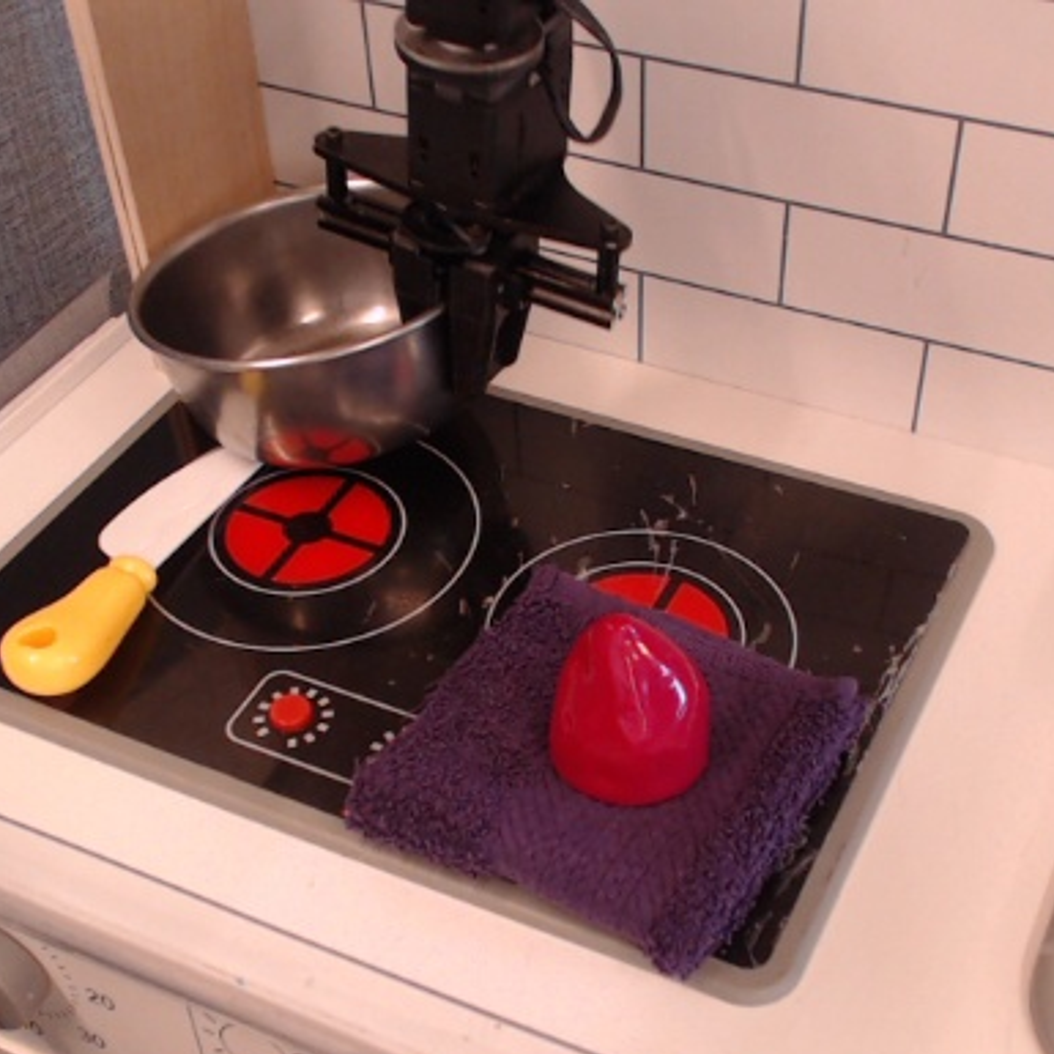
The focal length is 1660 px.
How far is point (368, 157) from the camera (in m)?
0.492
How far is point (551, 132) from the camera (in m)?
0.492
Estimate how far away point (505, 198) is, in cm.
48.2
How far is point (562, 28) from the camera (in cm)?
47.2
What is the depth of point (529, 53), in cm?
44.9
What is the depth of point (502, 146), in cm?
46.8
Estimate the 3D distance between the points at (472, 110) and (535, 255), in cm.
5.2
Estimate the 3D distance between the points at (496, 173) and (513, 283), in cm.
3.4
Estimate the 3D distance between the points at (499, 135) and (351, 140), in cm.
5.9
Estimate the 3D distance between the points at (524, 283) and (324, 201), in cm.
7.1
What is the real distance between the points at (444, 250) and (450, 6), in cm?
7.8
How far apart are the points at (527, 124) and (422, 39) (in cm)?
4.1
